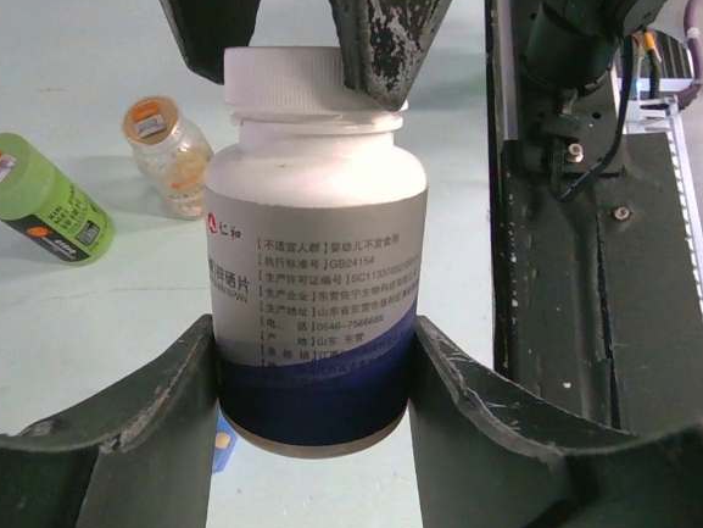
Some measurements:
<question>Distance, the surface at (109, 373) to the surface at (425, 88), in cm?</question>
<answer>33.1</answer>
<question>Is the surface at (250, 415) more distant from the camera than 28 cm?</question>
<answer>Nope</answer>
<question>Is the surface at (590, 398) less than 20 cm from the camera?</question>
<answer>Nope</answer>
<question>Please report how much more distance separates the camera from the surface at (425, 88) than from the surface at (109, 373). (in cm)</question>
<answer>7.4</answer>
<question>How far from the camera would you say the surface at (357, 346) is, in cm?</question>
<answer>11.0</answer>
